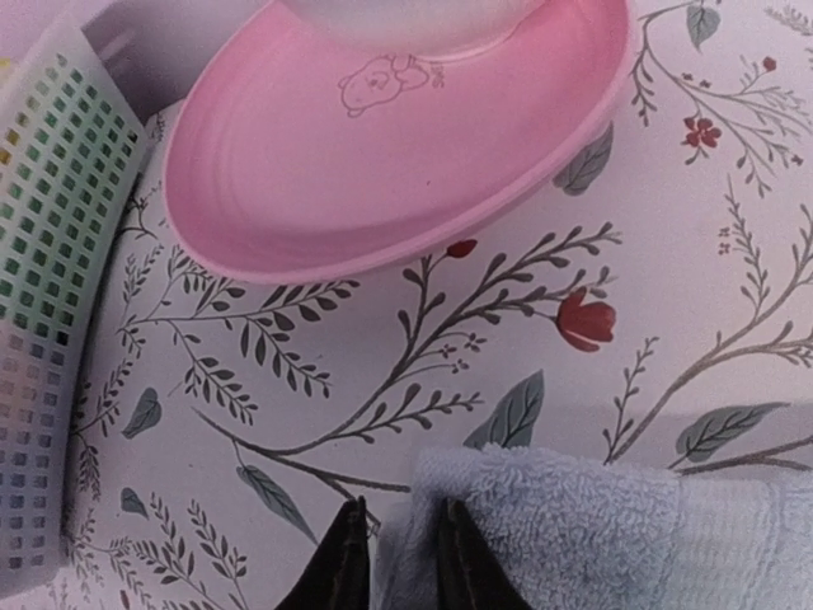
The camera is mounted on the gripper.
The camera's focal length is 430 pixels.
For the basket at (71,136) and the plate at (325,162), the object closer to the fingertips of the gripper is the plate.
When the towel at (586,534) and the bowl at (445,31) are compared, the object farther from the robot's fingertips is the bowl.
